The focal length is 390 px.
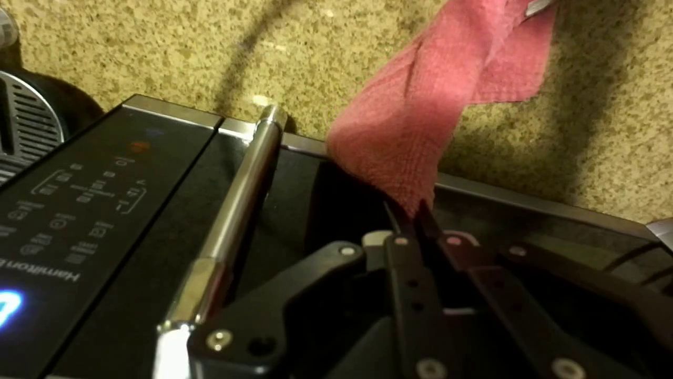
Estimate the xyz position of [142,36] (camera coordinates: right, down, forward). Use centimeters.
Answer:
(-16.3, -12.8, 32.0)

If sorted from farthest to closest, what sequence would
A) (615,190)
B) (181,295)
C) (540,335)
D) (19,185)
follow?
1. (615,190)
2. (19,185)
3. (181,295)
4. (540,335)

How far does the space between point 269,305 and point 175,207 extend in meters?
0.151

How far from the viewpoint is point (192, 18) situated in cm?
31.3

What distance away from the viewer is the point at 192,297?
138 mm

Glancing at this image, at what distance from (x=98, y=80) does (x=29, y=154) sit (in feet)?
0.269

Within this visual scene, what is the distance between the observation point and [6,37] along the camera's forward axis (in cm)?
30.9

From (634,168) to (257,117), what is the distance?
377mm

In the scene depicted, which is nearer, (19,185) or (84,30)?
(19,185)

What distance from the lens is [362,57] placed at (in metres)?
0.330

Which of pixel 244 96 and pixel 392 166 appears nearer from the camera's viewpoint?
pixel 392 166

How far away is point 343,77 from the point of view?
0.339m

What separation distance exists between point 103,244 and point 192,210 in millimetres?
50

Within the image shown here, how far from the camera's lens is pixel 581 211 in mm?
380

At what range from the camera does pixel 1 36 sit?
0.305 m

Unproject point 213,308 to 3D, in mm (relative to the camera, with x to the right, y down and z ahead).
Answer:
(-46, 43, 140)

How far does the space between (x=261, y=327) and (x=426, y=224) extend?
0.263 feet

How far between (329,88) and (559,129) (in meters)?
0.220

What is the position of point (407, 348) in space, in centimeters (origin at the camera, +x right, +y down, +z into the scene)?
(1.3, 3.0, 7.4)

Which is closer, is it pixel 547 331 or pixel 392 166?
pixel 547 331

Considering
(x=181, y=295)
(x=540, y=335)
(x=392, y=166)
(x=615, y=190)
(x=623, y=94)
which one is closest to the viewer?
(x=540, y=335)

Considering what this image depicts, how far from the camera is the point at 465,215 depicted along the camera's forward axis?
32.1cm

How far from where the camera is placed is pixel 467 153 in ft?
1.246
